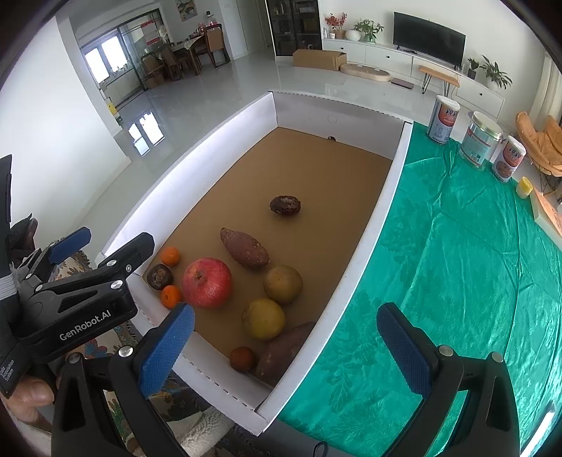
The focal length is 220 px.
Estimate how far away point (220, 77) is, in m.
2.388
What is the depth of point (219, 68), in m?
2.725
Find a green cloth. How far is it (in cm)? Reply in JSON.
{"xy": [463, 257], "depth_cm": 26.2}
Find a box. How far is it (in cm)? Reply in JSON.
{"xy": [303, 57], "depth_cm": 195.6}
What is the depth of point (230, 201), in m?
0.362
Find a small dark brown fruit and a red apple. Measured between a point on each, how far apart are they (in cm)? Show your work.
Small dark brown fruit: at (285, 205), depth ≈ 30.9 cm
Red apple: at (207, 280), depth ≈ 23.6 cm
Offset in the image plane ≈ 13.2 cm
Depth offset = 30.9 - 23.6 = 7.3 cm
Distance = sqrt(offset in the image plane^2 + depth offset^2) = sqrt(13.2^2 + 7.3^2) = 15.1 cm
